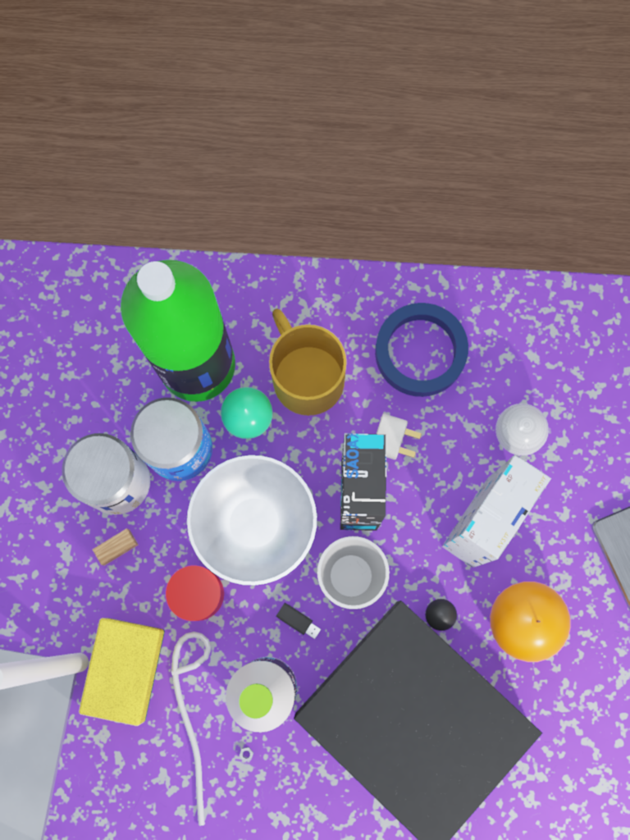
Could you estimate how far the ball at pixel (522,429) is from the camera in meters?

I'd estimate 1.145 m.

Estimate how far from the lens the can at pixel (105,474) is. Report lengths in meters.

Its depth is about 1.085 m.

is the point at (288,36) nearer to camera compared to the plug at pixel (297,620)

No.

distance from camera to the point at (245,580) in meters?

Close to 1.140 m.

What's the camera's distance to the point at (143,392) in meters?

That's 1.213 m.

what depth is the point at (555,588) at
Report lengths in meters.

Depth: 1.170 m.

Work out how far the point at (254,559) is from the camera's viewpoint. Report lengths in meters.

Depth: 1.171 m.

